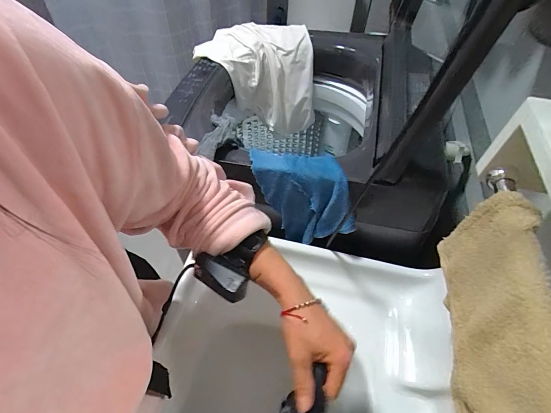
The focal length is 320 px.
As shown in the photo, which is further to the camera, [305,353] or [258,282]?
[258,282]

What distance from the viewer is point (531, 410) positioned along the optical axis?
0.748 feet

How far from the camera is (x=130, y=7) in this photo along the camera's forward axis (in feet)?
3.793

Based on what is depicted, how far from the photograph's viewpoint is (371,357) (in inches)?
20.77

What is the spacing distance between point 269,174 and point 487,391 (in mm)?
385

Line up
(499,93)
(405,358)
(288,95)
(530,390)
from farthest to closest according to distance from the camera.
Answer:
1. (288,95)
2. (499,93)
3. (405,358)
4. (530,390)

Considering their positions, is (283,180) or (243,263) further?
(283,180)

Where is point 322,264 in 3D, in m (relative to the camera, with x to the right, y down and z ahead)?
(0.086, 0.106, 0.582)

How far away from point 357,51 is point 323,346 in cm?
71.9

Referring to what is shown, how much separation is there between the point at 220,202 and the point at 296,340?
0.592 feet

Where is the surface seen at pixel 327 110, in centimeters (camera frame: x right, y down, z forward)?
(15.6, -28.8, 94.9)

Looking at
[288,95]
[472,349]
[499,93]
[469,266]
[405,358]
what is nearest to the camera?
[472,349]

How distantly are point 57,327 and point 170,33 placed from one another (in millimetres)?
1275

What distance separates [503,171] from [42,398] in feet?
1.519

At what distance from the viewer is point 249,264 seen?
0.380m

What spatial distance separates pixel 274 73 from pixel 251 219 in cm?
59.5

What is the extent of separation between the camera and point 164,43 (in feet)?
4.140

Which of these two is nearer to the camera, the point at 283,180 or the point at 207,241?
the point at 207,241

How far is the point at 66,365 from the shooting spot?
0.824 feet

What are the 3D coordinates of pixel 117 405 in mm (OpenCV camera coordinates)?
(-152, 192, 305)

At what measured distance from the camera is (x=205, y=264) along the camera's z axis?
37.4 centimetres

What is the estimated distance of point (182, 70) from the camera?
132.2 centimetres

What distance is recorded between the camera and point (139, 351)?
333 millimetres
